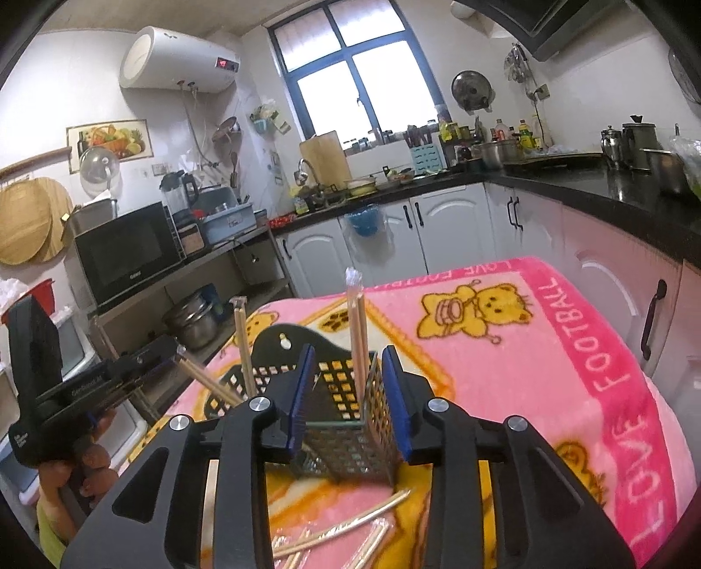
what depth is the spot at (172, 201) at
Approximately 104cm
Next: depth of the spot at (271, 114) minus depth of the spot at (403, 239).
Approximately 33cm
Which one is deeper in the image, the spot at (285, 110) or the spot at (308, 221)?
The spot at (285, 110)
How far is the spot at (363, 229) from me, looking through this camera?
Approximately 139cm
